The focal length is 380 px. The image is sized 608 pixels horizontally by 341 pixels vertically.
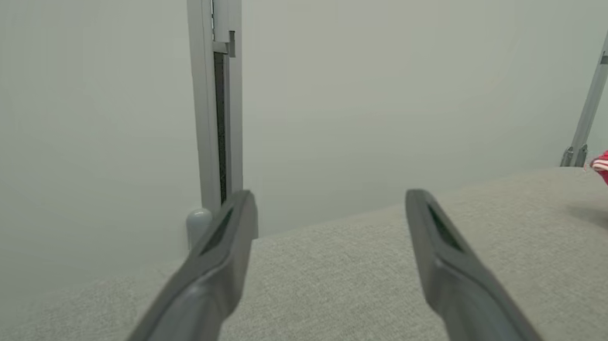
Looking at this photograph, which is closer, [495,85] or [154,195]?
[154,195]

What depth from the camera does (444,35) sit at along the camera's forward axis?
0.707 metres

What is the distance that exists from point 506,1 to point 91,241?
0.874 meters

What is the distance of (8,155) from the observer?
1.544 feet

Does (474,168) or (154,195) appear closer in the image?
(154,195)

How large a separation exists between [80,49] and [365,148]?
470 mm

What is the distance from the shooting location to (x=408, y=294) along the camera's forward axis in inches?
9.94

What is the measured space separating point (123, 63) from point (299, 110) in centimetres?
26.0

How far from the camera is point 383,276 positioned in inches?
10.74

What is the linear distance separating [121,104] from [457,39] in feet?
1.989

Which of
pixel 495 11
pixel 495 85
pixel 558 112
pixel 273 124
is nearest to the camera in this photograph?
pixel 273 124

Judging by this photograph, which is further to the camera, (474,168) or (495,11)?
(474,168)

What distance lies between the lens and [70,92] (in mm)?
477

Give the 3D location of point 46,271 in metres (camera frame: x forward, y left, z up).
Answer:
(0.538, 0.351, -0.138)

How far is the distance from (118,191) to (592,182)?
65.3 cm

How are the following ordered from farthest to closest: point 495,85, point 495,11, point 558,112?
point 558,112 → point 495,85 → point 495,11

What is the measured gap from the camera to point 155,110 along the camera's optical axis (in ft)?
1.742

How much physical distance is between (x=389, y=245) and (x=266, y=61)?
0.367 meters

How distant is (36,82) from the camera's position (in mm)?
457

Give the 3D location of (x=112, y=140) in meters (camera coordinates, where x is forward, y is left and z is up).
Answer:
(0.519, 0.250, 0.040)

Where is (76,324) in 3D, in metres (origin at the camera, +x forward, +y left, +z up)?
(0.238, 0.138, -0.094)

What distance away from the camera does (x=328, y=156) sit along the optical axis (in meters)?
0.688

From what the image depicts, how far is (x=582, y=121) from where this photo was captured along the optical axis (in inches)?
40.96
